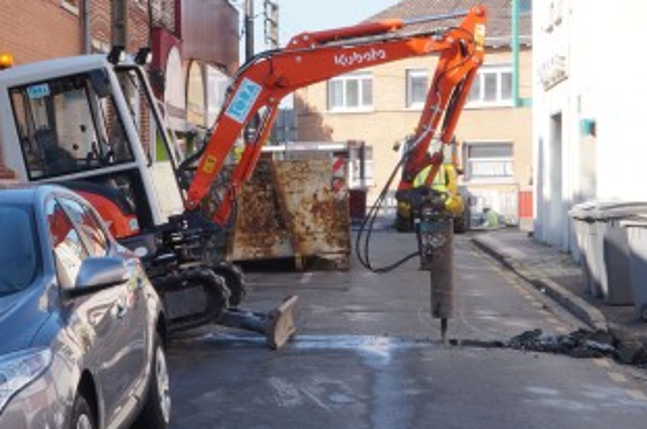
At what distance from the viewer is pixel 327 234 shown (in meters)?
25.9

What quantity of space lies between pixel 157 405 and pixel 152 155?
22.6 ft

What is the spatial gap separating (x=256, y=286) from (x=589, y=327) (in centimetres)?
730

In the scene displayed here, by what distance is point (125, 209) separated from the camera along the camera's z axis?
15.3 meters

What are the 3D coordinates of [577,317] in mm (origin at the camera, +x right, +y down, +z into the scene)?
(2950, 1196, 18199)

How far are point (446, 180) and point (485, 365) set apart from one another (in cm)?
1508

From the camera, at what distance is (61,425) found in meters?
6.57

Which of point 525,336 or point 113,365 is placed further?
point 525,336

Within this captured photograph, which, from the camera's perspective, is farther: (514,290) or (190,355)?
(514,290)

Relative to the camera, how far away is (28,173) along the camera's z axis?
15.7m

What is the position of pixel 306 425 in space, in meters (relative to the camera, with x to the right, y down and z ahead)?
(-0.11, 1.37, 10.14)

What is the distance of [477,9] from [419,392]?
244 inches

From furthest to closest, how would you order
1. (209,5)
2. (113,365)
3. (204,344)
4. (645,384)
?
(209,5) > (204,344) > (645,384) > (113,365)

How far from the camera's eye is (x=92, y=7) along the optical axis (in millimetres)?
28427

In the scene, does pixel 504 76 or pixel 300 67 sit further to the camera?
pixel 504 76

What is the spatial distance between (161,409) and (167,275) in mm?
5256

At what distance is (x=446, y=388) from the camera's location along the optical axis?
11.9 meters

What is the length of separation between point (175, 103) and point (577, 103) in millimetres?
9974

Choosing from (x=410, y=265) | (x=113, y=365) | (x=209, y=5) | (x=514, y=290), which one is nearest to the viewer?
(x=113, y=365)

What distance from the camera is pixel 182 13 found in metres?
38.2

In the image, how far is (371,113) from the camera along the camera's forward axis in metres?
60.6

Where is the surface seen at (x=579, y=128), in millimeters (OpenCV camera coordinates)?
(4737, -1597, 29080)

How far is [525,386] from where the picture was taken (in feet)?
39.7
